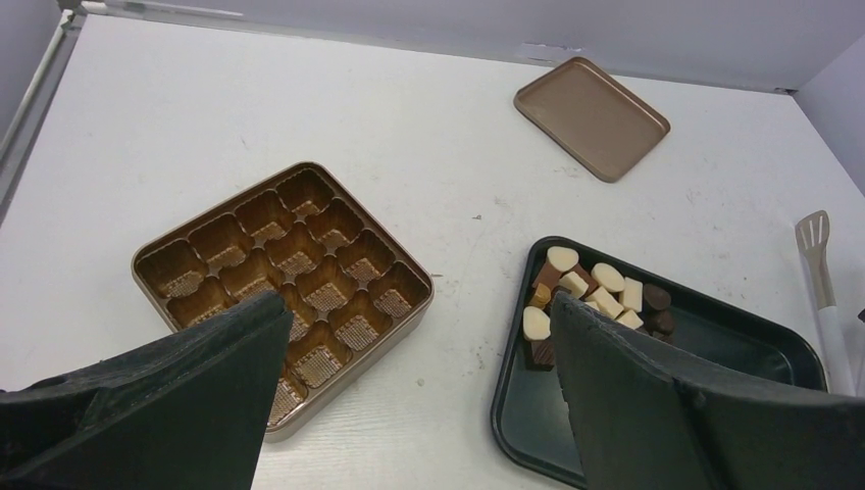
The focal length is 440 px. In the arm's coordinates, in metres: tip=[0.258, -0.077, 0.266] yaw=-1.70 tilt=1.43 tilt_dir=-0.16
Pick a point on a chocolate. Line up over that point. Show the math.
Chocolate: at (656, 296)
Going straight down, the gripper lands at: (355, 427)
Offset right in the picture ≈ 0.308 m
Offset up in the picture ≈ 0.144 m
Picture right, in the arm's axes = (cos(yaw), sin(yaw)) = (cos(-1.70), sin(-1.70)) = (-0.129, -0.992)
Picture up, in the arm's axes = (-sin(yaw), cos(yaw)) = (0.992, -0.129)
Move = offset right * picture right + offset up * picture up = 0.308 * (-0.129, -0.992) + 0.144 * (0.992, -0.129) = (0.103, -0.324) m
New position = tip + move = (0.258, -0.077) + (0.103, -0.324) = (0.361, -0.401) m
Distance to move = sqrt(0.103^2 + (-0.324)^2) = 0.340 m
Lined up to begin with (within 0.02 m)? 0.340 >= 0.02, so no
